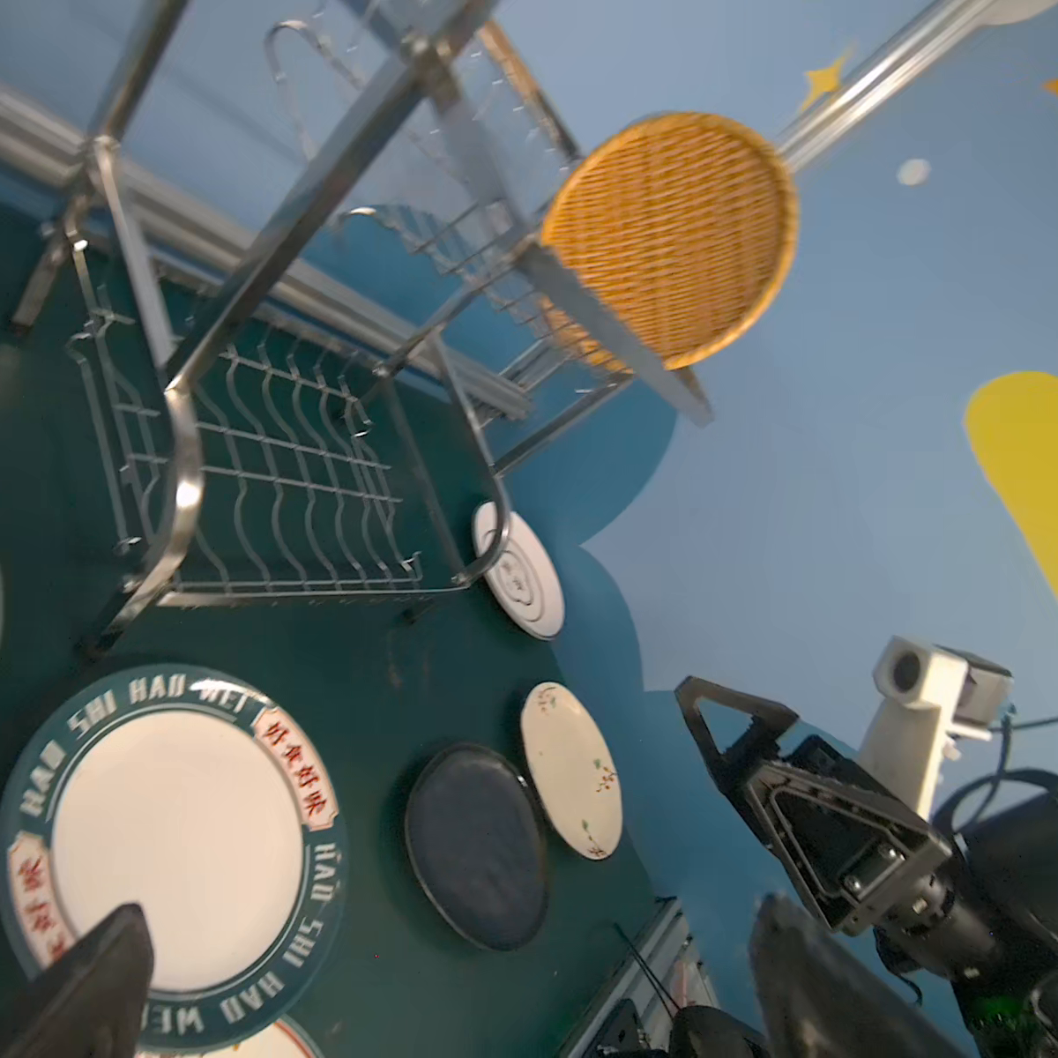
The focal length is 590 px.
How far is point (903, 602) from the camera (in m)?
0.660
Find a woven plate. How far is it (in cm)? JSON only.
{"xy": [672, 218], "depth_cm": 43.3}
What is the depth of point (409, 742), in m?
0.531
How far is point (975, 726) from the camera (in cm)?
30.8
